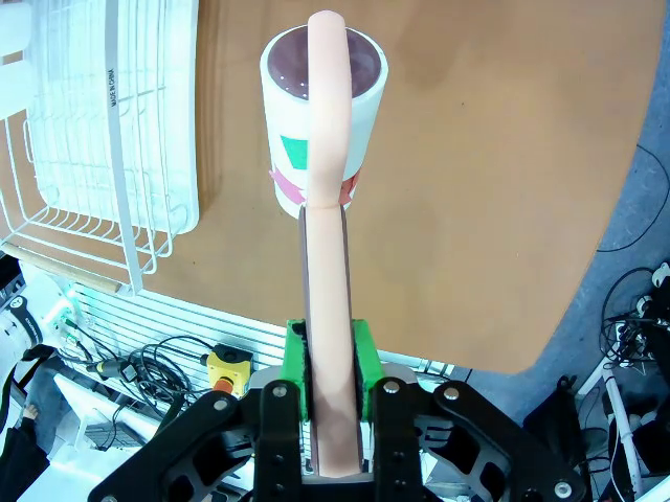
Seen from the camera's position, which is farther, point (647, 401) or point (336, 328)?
point (647, 401)

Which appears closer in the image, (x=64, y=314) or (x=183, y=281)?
(x=183, y=281)

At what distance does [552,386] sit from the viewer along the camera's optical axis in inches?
62.11

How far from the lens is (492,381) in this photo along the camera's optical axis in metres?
1.632

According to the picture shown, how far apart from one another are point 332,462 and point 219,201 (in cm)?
37.6

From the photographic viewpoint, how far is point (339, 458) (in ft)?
0.394

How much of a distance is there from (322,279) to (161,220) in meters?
0.397

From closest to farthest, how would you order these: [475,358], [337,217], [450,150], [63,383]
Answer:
[337,217] < [450,150] < [475,358] < [63,383]

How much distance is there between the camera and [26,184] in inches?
19.73

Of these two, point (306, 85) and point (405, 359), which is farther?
point (405, 359)

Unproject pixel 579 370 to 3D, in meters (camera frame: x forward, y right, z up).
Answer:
(1.499, 1.167, -0.532)

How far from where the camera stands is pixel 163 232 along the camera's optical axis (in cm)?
48.5

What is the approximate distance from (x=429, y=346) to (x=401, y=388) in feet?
1.303

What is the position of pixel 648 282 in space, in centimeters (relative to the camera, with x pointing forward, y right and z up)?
(120.8, 132.1, -9.8)

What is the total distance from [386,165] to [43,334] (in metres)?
0.840

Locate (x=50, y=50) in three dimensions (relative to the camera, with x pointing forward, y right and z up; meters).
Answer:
(0.367, -0.404, 0.297)

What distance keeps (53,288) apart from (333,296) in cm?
89.7

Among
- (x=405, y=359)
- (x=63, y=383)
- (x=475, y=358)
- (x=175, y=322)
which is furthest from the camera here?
(x=63, y=383)

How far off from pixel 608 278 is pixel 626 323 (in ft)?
0.863

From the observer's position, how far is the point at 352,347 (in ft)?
0.444

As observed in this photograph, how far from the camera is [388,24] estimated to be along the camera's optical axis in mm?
303

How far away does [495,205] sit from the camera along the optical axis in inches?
14.61

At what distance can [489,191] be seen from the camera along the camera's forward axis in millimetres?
366
